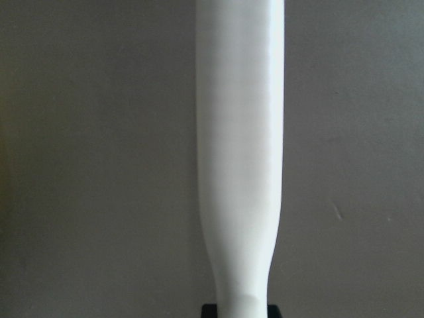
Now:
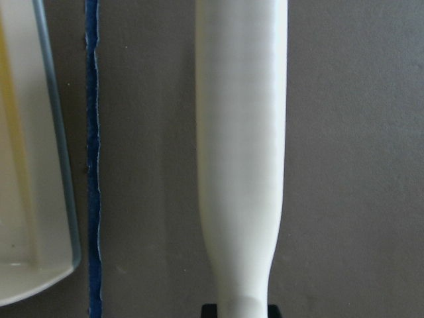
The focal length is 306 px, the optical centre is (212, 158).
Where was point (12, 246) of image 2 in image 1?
out of view
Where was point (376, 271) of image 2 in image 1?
[62, 239]
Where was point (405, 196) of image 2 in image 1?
[74, 181]
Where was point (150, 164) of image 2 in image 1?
out of view
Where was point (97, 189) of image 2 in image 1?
out of view
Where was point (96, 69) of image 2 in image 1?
out of view
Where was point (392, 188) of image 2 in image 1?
[63, 175]
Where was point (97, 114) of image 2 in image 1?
out of view
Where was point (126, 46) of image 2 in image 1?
out of view
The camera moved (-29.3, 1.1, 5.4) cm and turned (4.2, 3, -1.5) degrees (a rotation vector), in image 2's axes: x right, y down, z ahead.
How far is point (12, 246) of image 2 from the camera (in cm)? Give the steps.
In image 1: out of view, so can't triangulate
Depth: about 23.2 cm
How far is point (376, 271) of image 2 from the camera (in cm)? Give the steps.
In image 1: (62, 239)
Lens distortion: small
With the camera's turn undone = (62, 239) rotated by (-4.2, -3, 1.5) degrees = (35, 262)
Disparity in x = 35 - 376 = -341 px
Pixels from centre = 35 - 212 = -177 px
Depth = (focal length * move right - pixels from centre * move ahead) / disparity = (306 * (-29.3) - (-177) * 5.4) / (-341) = (-8965.8 - (-955.8)) / (-341) = -8010 / (-341) = 23.5 cm
